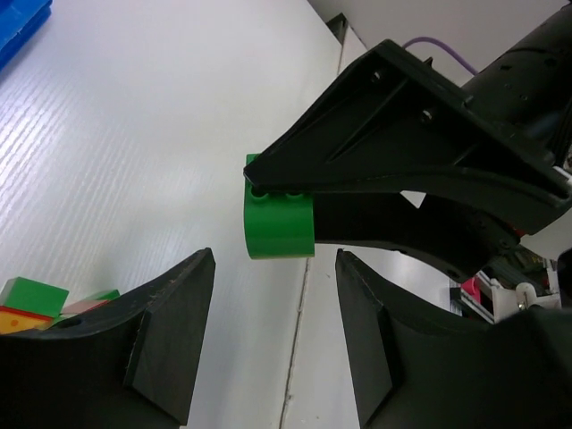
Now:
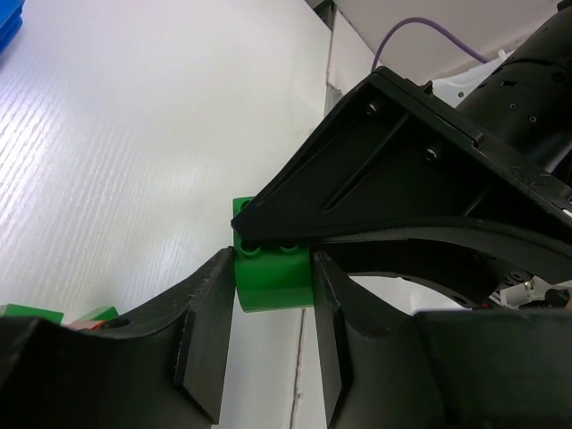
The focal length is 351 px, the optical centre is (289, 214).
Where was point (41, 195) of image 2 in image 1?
[55, 177]
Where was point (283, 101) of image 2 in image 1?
[292, 107]
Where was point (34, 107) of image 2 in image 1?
[55, 93]
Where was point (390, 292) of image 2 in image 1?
hidden
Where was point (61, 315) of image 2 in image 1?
[66, 292]
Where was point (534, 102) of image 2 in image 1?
moved
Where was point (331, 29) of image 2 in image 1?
[341, 43]
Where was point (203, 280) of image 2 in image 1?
on the gripper
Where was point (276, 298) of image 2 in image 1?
moved
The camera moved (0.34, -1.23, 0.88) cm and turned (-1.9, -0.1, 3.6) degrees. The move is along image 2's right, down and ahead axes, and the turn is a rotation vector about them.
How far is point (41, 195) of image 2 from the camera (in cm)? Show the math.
Match in image 1: (55, 177)
Lens distortion: small
Corrected for the turn = (55, 177) rotated by (1.9, 0.1, -3.6) degrees = (53, 180)
Shift in y = 180 - 195 = -15 px
Pixels from centre = 180 - 214 = -34 px
Depth = (focal length · move down - pixels from centre · move ahead) / shift = (351 · (-1.23) - (-34) · 0.88) / (-15) = (-431.73 - (-29.92)) / (-15) = -401.81 / (-15) = 26.8 cm
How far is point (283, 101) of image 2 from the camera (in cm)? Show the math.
Match in image 1: (292, 107)
Lens distortion: small
Corrected for the turn = (292, 107) rotated by (1.9, 0.1, -3.6) degrees = (285, 94)
Shift in y = 94 - 101 = -7 px, too small to triangulate
Estimated depth ≈ 50.9 cm
